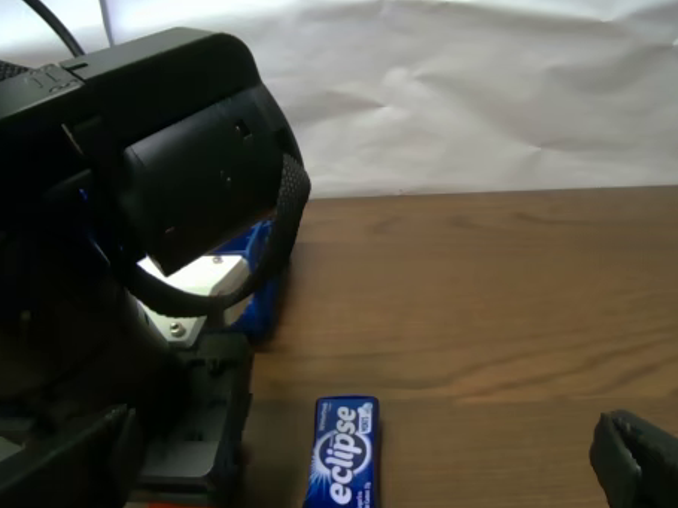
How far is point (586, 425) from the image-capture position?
28.9 centimetres

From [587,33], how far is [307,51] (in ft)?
0.974

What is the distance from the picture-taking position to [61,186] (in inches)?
5.44

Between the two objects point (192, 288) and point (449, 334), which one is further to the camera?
point (449, 334)

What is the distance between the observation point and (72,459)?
0.075m

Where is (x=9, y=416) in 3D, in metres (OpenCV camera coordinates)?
(-0.104, 0.052, 0.160)

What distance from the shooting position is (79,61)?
0.148 m

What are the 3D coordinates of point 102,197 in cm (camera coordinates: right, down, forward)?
(-6.7, -1.6, 14.4)

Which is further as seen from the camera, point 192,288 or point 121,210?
point 192,288

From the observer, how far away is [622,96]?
527 mm

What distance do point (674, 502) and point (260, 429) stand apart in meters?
0.277

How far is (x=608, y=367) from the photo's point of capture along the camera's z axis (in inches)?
12.95

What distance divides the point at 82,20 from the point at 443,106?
0.396 metres

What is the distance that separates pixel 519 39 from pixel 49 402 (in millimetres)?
525

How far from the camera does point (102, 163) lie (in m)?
0.138

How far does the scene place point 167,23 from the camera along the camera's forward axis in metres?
0.526

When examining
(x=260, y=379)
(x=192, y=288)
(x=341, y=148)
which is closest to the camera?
(x=192, y=288)

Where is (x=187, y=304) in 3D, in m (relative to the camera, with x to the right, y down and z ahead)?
(-0.052, 0.018, 0.173)

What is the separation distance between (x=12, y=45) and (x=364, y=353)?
0.520m

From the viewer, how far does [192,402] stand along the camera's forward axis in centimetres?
20.0

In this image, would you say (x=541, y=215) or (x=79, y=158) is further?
(x=541, y=215)

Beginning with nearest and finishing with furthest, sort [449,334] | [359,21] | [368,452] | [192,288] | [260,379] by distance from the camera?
1. [192,288]
2. [368,452]
3. [260,379]
4. [449,334]
5. [359,21]

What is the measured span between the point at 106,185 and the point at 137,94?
27 millimetres
